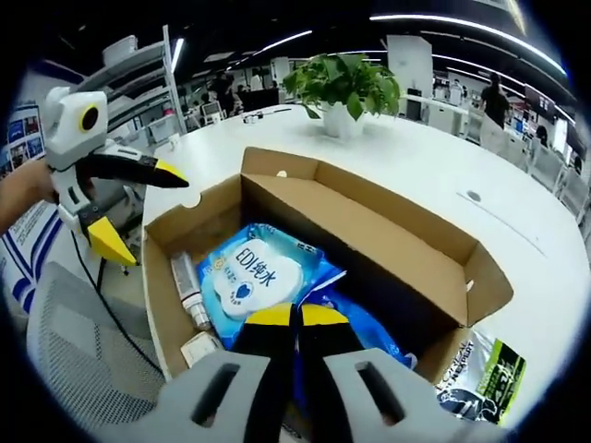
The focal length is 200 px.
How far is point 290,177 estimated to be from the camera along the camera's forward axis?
0.32 meters

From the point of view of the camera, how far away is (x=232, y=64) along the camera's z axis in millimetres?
4525

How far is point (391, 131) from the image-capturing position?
64.1cm

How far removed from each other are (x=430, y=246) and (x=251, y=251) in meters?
0.22

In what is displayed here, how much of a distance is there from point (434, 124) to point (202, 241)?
10.460 ft

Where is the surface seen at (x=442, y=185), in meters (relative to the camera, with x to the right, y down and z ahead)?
(0.322, -0.073, 0.337)

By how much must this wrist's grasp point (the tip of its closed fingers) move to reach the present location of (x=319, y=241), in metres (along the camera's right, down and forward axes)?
(0.008, -0.035, 0.037)

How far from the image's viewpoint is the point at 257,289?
14.2 centimetres

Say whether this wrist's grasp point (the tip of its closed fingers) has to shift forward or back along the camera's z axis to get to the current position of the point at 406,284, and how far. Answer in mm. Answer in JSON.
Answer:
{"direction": "back", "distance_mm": 21}

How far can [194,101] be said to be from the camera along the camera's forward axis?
14.834 ft

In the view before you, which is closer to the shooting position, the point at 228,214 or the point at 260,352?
the point at 260,352

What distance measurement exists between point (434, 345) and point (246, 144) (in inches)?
28.84

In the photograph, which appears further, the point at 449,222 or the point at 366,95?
the point at 366,95

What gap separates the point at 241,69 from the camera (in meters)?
4.71

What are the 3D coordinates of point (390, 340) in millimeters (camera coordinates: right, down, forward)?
(63, 83, 102)

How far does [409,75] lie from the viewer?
11.165 ft

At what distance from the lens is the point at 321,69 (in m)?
0.45

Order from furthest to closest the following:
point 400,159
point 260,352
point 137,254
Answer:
1. point 137,254
2. point 400,159
3. point 260,352

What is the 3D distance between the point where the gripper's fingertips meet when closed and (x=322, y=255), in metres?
0.03

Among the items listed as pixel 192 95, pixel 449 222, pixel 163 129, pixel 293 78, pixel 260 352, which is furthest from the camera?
pixel 192 95

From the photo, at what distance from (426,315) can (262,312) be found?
0.10 meters

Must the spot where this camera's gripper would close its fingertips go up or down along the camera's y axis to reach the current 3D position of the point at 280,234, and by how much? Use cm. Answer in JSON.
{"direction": "up", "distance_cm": 4.0}

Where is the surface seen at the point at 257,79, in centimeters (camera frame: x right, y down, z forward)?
(-113.5, -397.9, 449.8)

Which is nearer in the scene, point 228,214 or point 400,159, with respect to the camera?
point 228,214

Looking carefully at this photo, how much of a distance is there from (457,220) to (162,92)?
89.20 inches

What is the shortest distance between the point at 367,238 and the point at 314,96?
0.52 m

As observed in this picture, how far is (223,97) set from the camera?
15.261 ft
